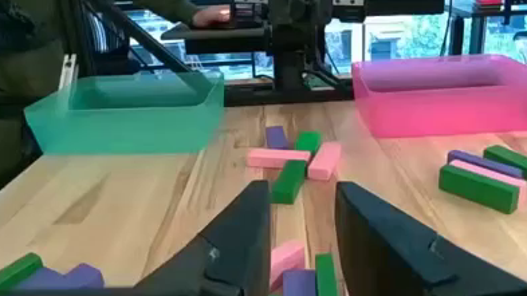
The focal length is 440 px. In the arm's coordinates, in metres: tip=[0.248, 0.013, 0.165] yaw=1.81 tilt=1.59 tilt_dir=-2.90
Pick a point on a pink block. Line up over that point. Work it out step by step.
Pink block: at (322, 168)
Where the gripper would land: below the image
Error right in the image ≈ 0.039 m
Error up in the image ≈ 0.354 m
Image right, in the arm's axes = (cos(yaw), sin(yaw)) = (cos(1.81), sin(1.81)) = (-0.237, 0.972)
Image up, in the arm's axes = (-sin(yaw), cos(yaw)) = (-0.972, -0.237)
Move = error right × image right + error up × image up = 0.039 × (-0.237, 0.972) + 0.354 × (-0.972, -0.237) = (-0.353, -0.046) m
New position = tip + move = (0.248, 0.013) + (-0.353, -0.046) = (-0.105, -0.033) m
Length of the move = √((-0.353)² + (-0.046)²) = 0.356 m
Lined up already (within 0.02 m)? 0.356 ≥ 0.02, so no
